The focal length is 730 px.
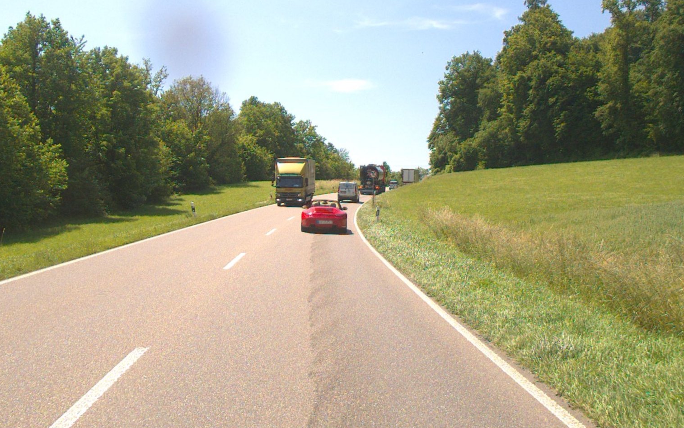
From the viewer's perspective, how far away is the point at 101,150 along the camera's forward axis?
221 feet

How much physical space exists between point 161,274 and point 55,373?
7877 millimetres

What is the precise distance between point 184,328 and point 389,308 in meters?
3.07

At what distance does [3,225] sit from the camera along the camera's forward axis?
5252cm

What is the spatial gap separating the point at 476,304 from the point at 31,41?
6138 cm

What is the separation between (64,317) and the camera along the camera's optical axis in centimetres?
902

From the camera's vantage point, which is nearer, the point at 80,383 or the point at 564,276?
the point at 80,383

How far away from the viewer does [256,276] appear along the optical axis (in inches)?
546

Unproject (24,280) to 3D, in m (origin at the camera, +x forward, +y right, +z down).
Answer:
(12.71, -5.60, 1.11)

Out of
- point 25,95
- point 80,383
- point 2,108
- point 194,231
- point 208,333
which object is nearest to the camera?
point 80,383

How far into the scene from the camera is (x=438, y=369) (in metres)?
6.68

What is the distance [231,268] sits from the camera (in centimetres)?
1516

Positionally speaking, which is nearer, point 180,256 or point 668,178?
point 180,256

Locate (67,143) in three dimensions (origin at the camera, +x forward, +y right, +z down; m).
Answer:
(61.36, -23.40, -5.75)

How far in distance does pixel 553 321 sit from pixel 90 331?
17.5 ft

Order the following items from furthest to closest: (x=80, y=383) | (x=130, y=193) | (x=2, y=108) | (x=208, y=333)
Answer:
(x=130, y=193), (x=2, y=108), (x=208, y=333), (x=80, y=383)

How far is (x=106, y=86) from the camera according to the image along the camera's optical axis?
71.1 meters

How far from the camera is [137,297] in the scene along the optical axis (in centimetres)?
1093

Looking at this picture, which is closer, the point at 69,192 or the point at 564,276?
the point at 564,276

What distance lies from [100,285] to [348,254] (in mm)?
8592

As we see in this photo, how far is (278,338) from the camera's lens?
786 centimetres

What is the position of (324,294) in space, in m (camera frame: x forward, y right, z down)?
(11.53, -0.28, 1.21)

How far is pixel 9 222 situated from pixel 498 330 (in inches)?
1834
